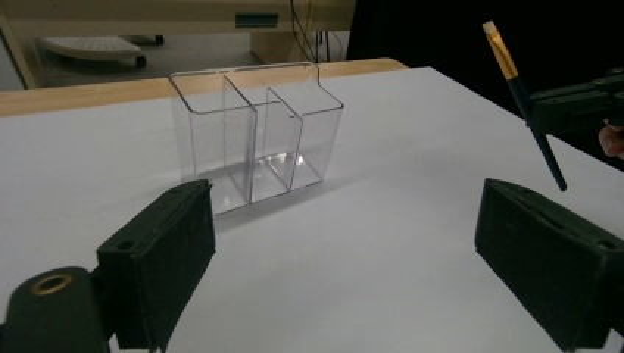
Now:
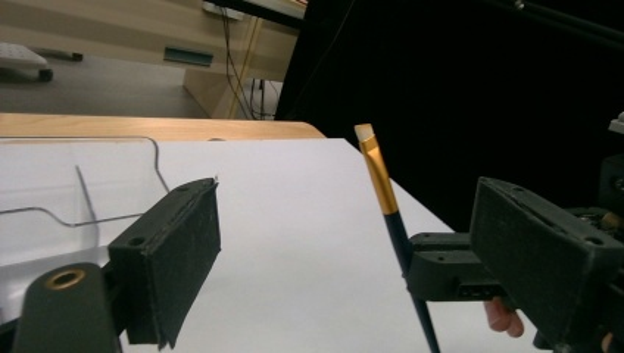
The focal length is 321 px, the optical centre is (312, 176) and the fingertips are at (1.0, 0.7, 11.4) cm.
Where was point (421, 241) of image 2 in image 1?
[538, 96]
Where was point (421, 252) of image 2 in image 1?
[539, 101]
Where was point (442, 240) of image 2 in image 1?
[555, 92]
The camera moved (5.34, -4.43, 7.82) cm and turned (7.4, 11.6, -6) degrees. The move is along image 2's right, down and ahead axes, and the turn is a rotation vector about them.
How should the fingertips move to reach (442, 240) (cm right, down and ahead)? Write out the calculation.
Match in image 1: (555, 92)
Lens distortion: small
Corrected for the turn = (555, 92) rotated by (-7.4, -11.6, 6) degrees = (466, 161)
Disparity in y = 161 − 240 = -79 px
Pixels from centre = 161 − 176 = -15 px
Depth = (focal length × move down − pixels from centre × move ahead) / disparity = (321 × (-4.43) − (-15) × 7.82) / (-79) = (-1422.03 − (-117.3)) / (-79) = -1304.73 / (-79) = 16.5 cm
Right of the camera = (x − centre x) × depth / focal length = (442 − 312) × 16.5 / 321 = 6.7 cm
Down from the camera = (y − centre y) × depth / focal length = (240 − 176) × 16.5 / 321 = 3.3 cm
Offset = (right, down, depth) − fingertips = (6.7, 3.3, 16.5) − (1.0, 0.7, 11.4) = (5.7, 2.6, 5.1) cm
If I closed now, would that point be between the fingertips? no
